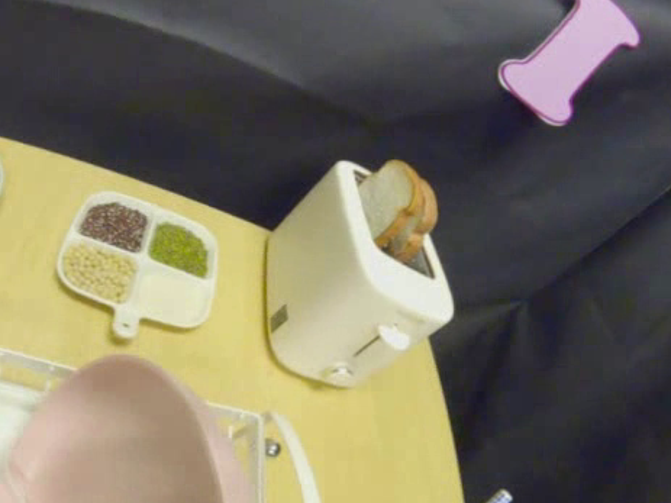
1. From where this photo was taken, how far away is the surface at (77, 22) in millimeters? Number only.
439
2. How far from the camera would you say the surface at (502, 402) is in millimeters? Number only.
898
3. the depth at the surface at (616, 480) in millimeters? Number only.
630
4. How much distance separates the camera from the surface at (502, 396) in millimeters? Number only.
904
